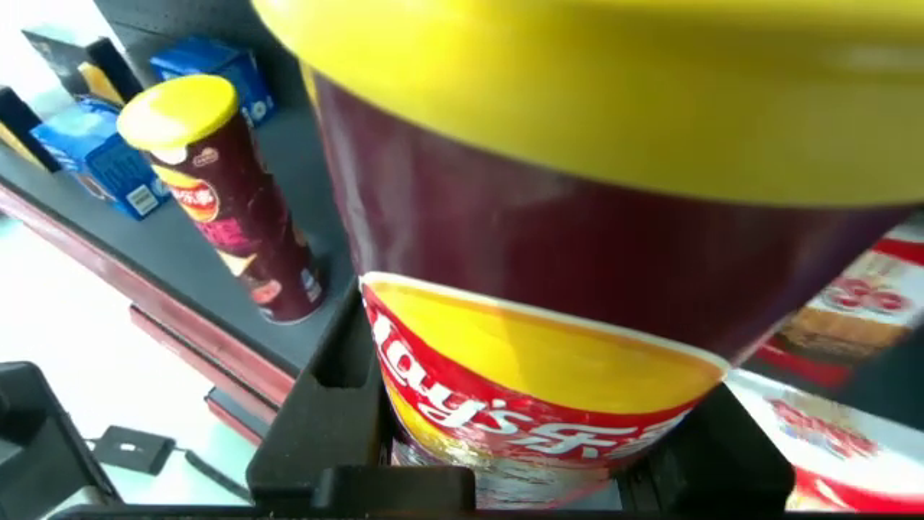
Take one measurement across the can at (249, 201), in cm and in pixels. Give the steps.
Real span ≈ 21.4 cm
Endpoints: (158, 85), (323, 295)
Apparent span = √((323 - 158)² + (295 - 85)²) = 267 px
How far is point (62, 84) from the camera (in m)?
0.705
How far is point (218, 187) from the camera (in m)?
0.291
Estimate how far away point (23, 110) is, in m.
0.583
